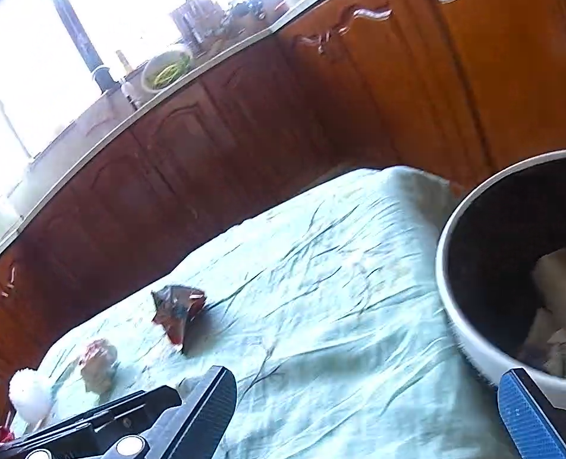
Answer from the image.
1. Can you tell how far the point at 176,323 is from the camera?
37.2 cm
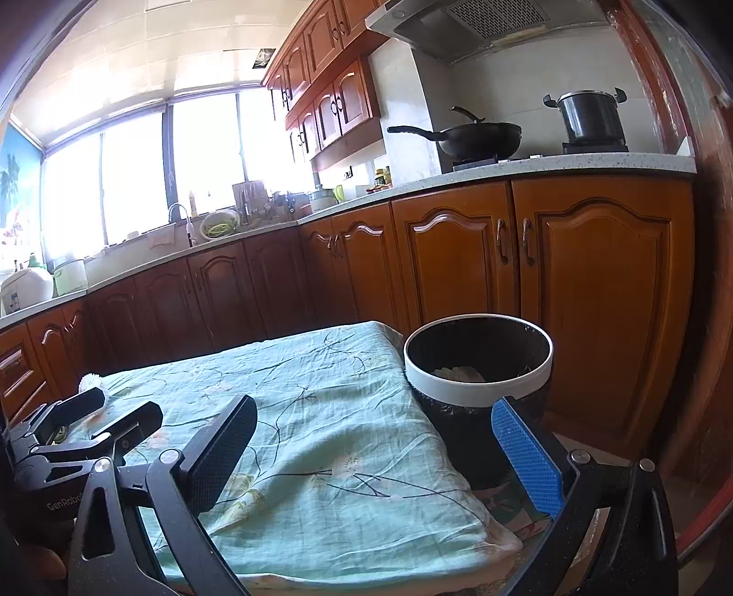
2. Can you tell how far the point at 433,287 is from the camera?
91.4 cm
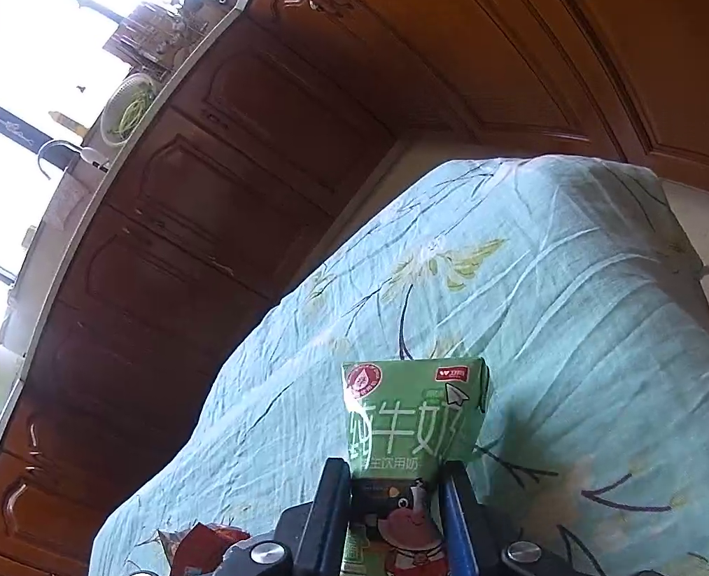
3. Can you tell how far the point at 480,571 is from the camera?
6.3 cm
